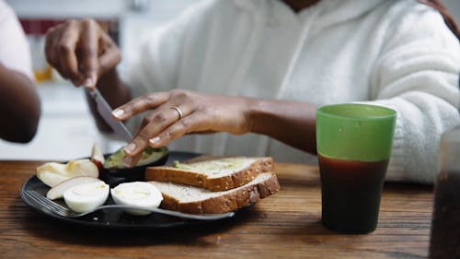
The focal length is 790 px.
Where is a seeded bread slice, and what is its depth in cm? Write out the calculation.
Location: (215, 198)
Endpoints: (161, 202), (279, 189)
Size in pixels = √((279 − 161)² + (202 − 189)²) = 119 px
True size ≈ 11.8 cm
Distance from the camera = focal length × true size / size in pixels = 790 × 11.8 / 119 = 78.3 cm
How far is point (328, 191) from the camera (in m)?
0.780
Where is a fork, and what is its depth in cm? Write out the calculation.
Location: (74, 214)
Endpoints: (24, 194), (232, 216)
Size in pixels = √((232 − 24)² + (216 − 194)²) = 209 px
True size ≈ 20.8 cm
Distance from the camera = focal length × true size / size in pixels = 790 × 20.8 / 209 = 78.6 cm
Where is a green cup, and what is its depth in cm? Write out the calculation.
Location: (352, 163)
Endpoints: (349, 232), (357, 103)
Size in pixels = √((357 − 349)² + (232 − 103)²) = 129 px
True size ≈ 12.4 cm
Distance from the camera = focal length × true size / size in pixels = 790 × 12.4 / 129 = 75.9 cm
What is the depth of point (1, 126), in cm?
115.3
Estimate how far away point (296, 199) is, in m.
0.862
